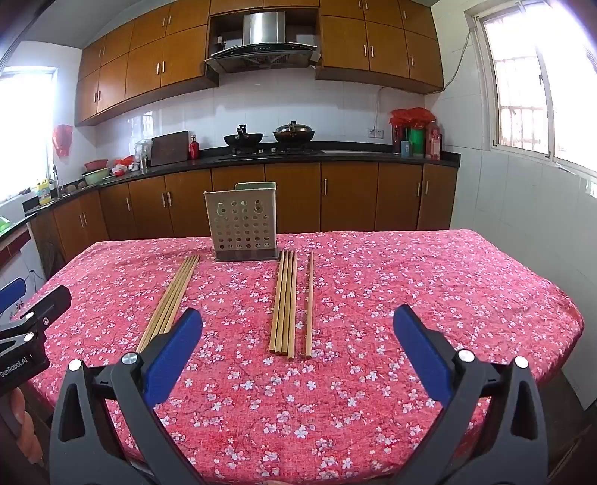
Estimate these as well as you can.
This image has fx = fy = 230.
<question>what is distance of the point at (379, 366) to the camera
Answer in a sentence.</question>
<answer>From the viewpoint of this photo, the point at (379, 366) is 21.9cm away.</answer>
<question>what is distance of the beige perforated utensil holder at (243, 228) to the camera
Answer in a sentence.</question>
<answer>From the viewpoint of this photo, the beige perforated utensil holder at (243, 228) is 42.4cm away.</answer>
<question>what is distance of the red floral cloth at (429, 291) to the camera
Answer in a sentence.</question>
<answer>From the viewpoint of this photo, the red floral cloth at (429, 291) is 33.5cm away.</answer>
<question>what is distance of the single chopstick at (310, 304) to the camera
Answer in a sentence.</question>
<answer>From the viewpoint of this photo, the single chopstick at (310, 304) is 32.0cm away.</answer>
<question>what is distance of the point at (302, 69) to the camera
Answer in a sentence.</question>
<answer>From the viewpoint of this photo, the point at (302, 69) is 166.2cm away.</answer>
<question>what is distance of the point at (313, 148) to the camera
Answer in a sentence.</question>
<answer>From the viewpoint of this photo, the point at (313, 148) is 196.7cm away.</answer>
